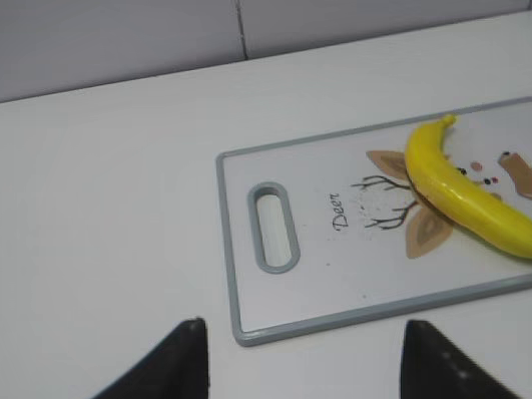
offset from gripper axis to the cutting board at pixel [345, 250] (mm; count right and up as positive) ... (40, -105)
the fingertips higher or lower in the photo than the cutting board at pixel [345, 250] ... lower
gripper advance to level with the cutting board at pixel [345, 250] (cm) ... 31
